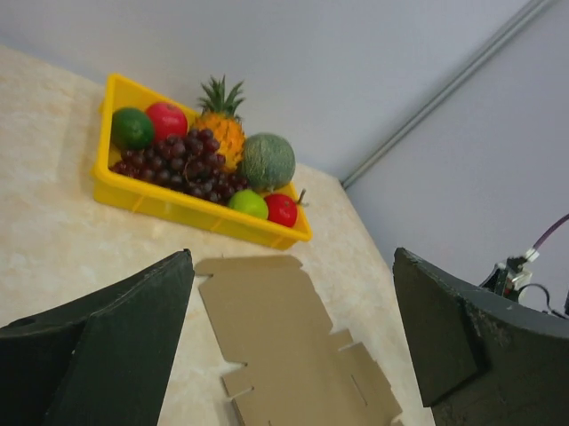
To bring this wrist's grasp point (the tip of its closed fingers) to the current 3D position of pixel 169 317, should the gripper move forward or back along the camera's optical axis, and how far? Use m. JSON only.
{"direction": "back", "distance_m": 0.028}

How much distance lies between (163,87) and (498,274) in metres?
0.657

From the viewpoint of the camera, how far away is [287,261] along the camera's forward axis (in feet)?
2.134

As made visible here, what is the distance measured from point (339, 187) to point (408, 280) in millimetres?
947

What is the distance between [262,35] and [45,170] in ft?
1.473

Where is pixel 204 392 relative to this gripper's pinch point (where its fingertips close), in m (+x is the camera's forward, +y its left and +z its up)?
(0.238, 0.097, -0.183)

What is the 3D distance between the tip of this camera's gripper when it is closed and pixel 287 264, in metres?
0.499

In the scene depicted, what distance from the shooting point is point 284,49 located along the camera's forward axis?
702 millimetres

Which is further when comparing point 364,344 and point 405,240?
point 405,240

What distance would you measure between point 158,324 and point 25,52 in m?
0.641

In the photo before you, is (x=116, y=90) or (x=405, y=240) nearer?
(x=116, y=90)

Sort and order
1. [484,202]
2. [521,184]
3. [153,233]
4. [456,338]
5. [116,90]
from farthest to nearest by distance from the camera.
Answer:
[484,202] → [521,184] → [116,90] → [153,233] → [456,338]

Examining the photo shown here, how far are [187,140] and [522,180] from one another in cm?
75.2

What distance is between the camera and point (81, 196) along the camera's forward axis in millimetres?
445

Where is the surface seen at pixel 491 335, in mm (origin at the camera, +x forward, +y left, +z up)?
(75, -44, -27)

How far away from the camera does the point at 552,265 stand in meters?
0.732

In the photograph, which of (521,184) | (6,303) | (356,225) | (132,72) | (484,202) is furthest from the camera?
(356,225)

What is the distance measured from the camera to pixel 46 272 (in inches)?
14.15

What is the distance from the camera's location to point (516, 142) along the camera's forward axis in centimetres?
82.4

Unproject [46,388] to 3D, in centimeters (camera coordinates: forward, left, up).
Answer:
(6.3, 4.5, -3.2)

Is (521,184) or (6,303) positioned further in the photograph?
(521,184)

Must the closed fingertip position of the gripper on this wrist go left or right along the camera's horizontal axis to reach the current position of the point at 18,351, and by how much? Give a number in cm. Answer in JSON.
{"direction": "left", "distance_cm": 4.5}

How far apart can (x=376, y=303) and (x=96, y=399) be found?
29.28 inches

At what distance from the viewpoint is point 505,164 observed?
2.728 feet

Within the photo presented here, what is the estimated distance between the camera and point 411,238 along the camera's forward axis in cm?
96.5

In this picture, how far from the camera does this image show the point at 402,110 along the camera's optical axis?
0.979 meters

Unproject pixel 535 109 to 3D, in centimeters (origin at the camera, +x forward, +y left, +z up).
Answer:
(80.3, -57.7, 24.4)
